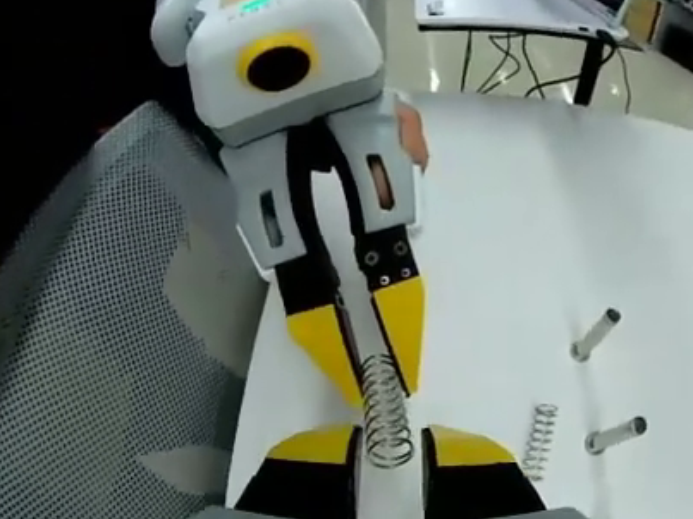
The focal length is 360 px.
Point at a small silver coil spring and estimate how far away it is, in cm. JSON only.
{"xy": [391, 447], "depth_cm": 11.7}
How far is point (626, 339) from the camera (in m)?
0.244
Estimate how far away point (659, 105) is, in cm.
202.6
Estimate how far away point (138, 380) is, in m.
0.193
